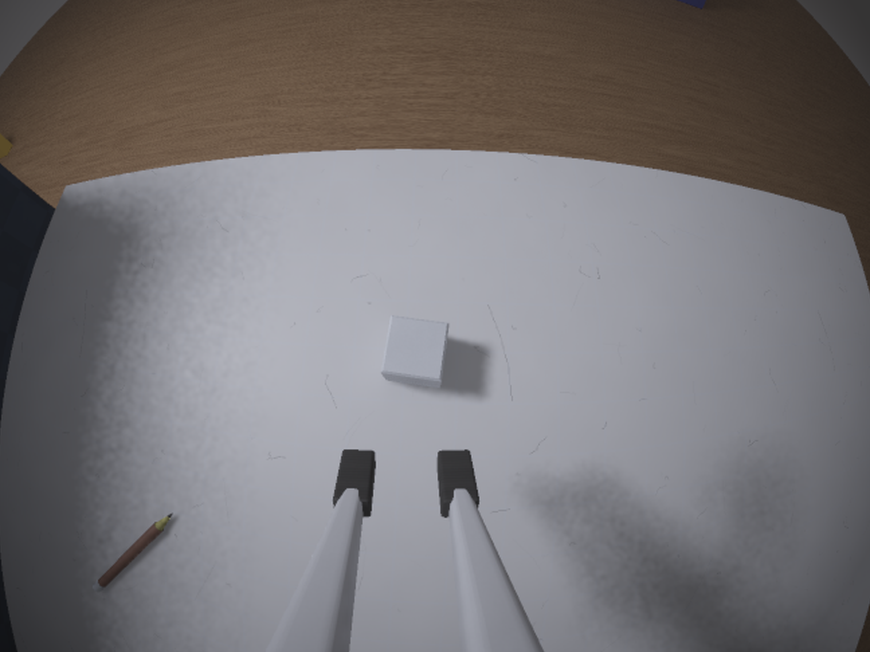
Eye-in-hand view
State the distance between the gripper fingertips and the pen. (Unit: cm)
~23.7 cm.
State the distance between the gripper fingertips and the point at (309, 248). (Unit: cm)
~17.7 cm.
State the distance between the gripper fingertips and the point at (702, 242). (Unit: cm)
~28.5 cm.
State the distance between the gripper fingertips and the point at (431, 533). (Unit: cm)
~11.1 cm.
